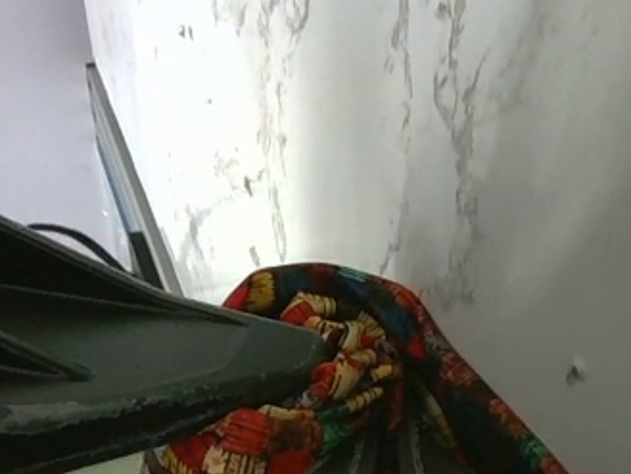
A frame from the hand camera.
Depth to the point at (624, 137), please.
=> 8.3 centimeters.
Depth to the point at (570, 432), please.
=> 10.1 centimeters.
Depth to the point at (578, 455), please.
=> 10.0 centimeters.
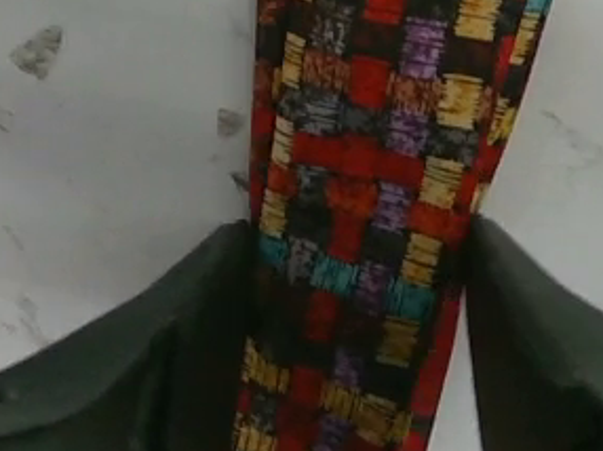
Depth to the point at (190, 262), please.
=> 12.2 centimeters.
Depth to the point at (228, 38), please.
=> 13.4 centimeters.
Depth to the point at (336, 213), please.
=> 13.3 centimeters.
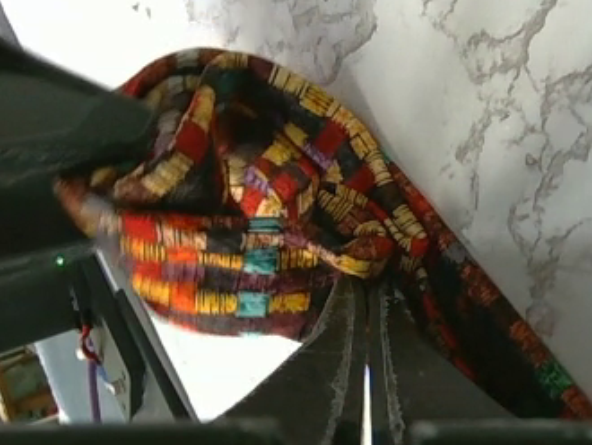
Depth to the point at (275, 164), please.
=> 15.1 centimeters.
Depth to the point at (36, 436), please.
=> 3.6 centimeters.
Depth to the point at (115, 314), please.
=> 44.6 centimeters.
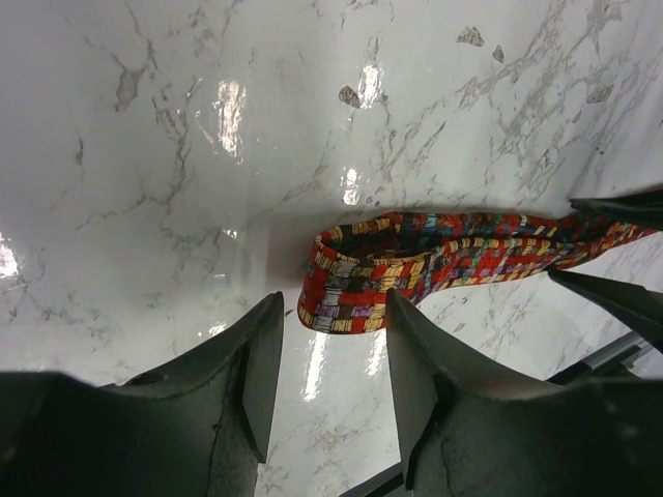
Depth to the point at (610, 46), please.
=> 22.2 centimeters.
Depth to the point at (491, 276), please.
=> 24.2 centimeters.
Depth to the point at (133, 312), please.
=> 13.8 centimeters.
